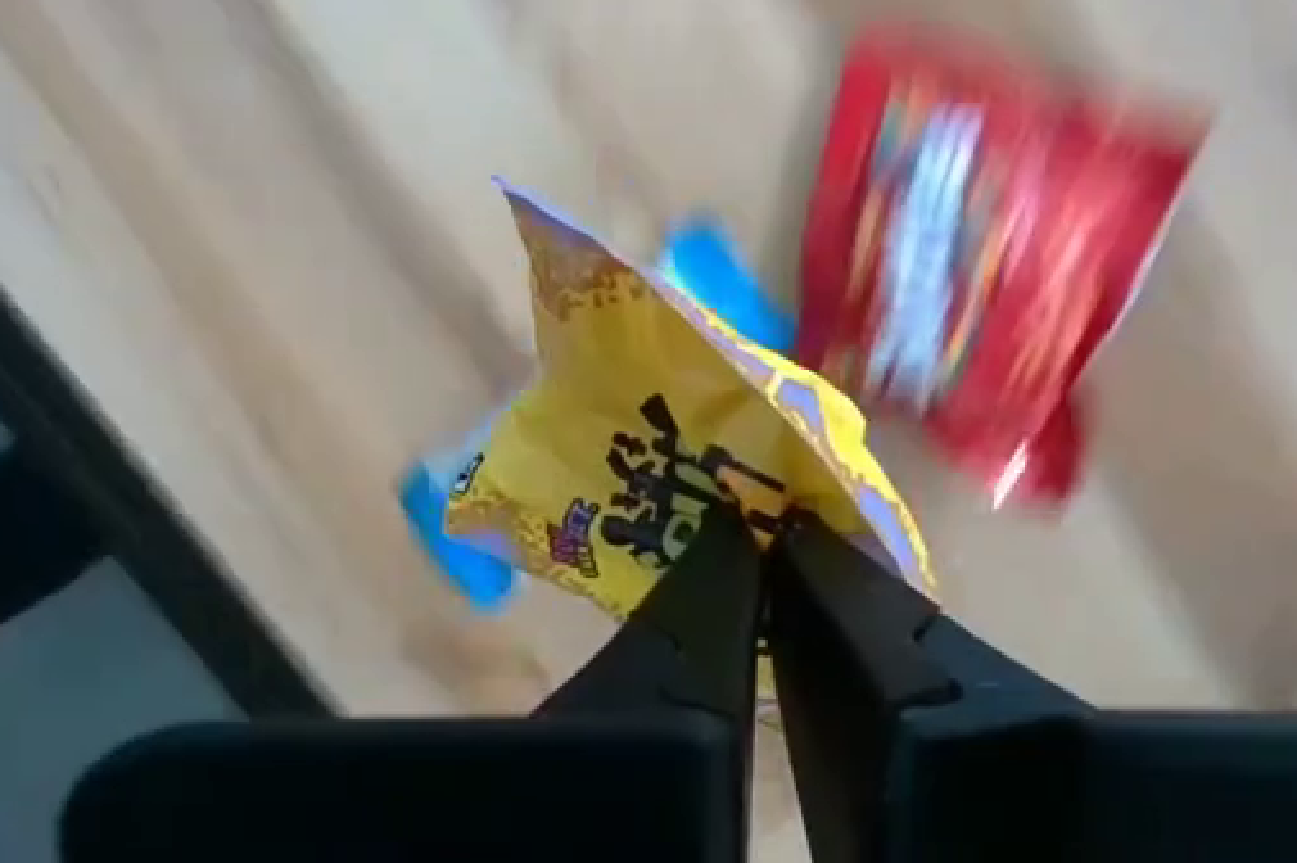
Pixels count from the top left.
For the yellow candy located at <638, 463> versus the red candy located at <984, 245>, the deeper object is the red candy.
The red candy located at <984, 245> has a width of 66 millimeters.
